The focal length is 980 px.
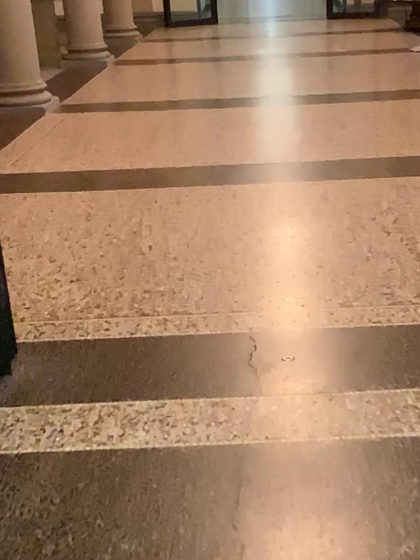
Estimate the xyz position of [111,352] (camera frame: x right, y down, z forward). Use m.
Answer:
(-0.32, 0.24, 3.22)

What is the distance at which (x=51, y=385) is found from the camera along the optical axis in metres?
3.01

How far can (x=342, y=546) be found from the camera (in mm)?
2090

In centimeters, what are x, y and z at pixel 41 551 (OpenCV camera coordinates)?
(-37, 59, 217)

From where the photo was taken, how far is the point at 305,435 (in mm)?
2611

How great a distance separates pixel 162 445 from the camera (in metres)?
2.62

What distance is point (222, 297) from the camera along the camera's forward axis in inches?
144

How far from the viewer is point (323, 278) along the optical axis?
3.77 m

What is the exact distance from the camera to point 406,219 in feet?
14.6

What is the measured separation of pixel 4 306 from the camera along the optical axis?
3.30 meters

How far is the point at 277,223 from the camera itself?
4.51 metres
